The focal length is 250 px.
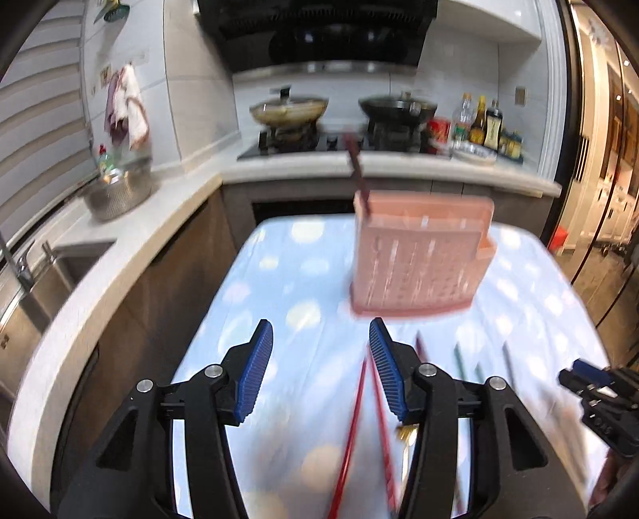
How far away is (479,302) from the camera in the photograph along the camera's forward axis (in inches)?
12.63

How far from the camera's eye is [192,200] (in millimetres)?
564

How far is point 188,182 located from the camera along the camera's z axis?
0.663m

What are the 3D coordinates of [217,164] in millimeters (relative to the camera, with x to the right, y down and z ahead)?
(-362, -337, 778)

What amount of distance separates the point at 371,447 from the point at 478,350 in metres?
0.185

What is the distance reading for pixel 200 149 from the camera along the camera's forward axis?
2.639ft

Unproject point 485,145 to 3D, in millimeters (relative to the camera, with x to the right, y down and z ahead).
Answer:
(765, -526, 858)

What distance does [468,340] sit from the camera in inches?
10.74

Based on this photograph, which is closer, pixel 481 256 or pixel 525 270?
pixel 481 256

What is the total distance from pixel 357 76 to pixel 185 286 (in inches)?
46.13

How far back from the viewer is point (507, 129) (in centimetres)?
83.6

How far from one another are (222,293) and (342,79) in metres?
1.150

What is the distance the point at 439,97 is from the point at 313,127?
70.1 cm

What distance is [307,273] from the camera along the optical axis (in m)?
0.393

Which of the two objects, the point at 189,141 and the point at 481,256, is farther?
the point at 189,141

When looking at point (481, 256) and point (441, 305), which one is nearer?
point (481, 256)

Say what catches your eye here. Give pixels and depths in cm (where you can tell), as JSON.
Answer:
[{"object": "sink", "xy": [60, 271]}, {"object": "dark red chopstick", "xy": [357, 163], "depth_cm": 18.0}, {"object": "pink perforated caddy", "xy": [419, 255], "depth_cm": 24.8}, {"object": "steel colander", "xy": [120, 191], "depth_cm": 48.6}]

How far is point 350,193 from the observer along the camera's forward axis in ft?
2.468
